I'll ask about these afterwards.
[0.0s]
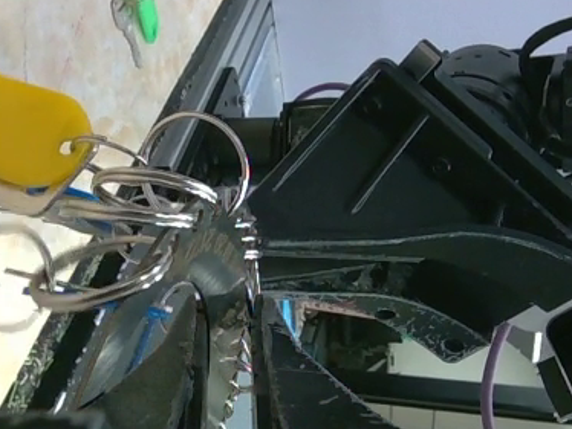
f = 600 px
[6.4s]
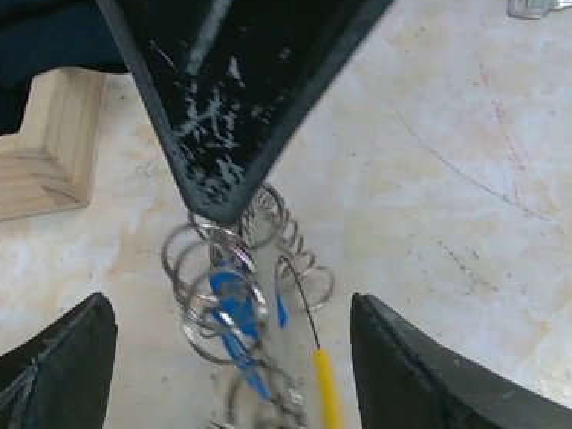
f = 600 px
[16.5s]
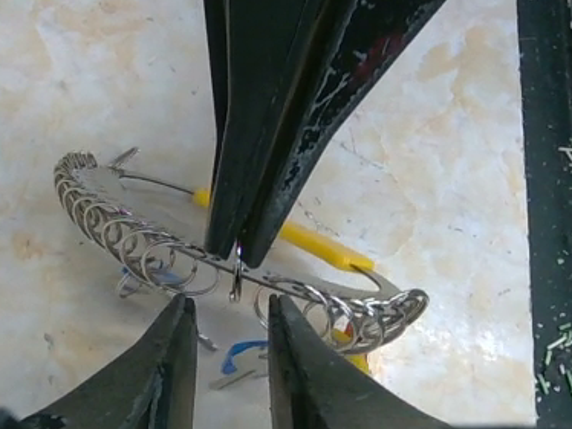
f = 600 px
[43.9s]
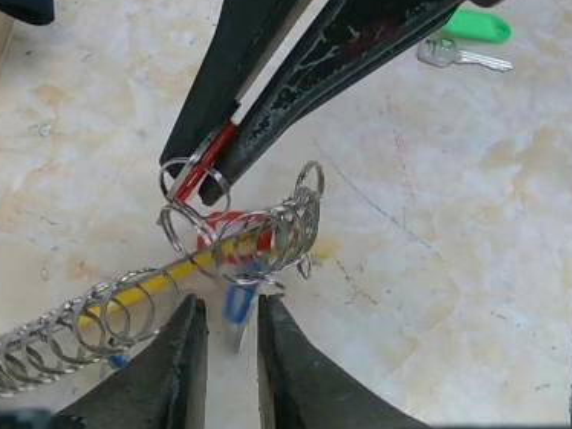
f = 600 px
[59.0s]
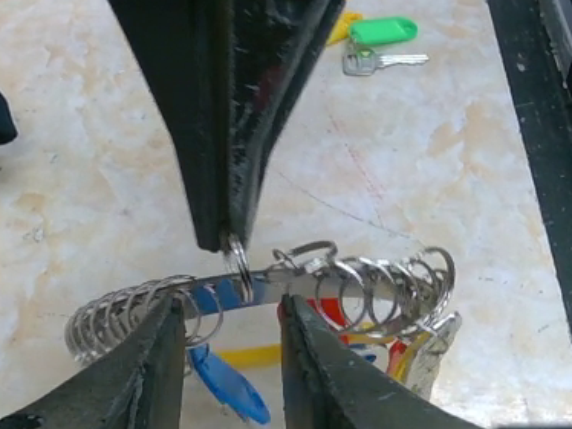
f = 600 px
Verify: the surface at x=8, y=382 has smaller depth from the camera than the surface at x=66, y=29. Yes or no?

yes

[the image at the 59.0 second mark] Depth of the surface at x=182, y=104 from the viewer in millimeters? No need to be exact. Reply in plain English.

Maybe 126 mm.

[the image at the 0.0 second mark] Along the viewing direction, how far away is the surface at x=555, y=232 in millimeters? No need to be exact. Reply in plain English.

That's 196 mm.

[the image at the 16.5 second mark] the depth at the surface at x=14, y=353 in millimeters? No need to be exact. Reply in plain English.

About 212 mm from the camera.

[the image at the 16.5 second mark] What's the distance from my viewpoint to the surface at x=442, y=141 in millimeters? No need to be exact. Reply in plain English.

It's about 285 mm away.

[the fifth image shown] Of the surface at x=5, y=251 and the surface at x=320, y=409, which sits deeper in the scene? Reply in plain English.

The surface at x=5, y=251 is further.

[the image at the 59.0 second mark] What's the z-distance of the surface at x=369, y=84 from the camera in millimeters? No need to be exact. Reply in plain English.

Close to 378 mm.

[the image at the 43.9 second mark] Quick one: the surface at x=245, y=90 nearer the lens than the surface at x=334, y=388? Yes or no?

no

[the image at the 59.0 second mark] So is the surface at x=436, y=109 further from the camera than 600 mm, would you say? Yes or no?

no

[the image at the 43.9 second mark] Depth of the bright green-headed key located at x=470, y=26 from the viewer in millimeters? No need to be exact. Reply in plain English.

Depth: 365 mm.

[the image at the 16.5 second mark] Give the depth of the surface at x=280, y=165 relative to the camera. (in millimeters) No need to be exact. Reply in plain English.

Around 122 mm.

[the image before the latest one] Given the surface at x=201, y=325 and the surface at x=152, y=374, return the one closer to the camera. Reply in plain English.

the surface at x=152, y=374

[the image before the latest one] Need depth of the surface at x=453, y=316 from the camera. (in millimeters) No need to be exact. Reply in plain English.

The camera is 257 mm from the surface at x=453, y=316.

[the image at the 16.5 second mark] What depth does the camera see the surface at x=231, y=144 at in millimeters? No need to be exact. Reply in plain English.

Its depth is about 120 mm.

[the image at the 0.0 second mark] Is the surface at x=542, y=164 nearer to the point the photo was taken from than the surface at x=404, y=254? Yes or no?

no

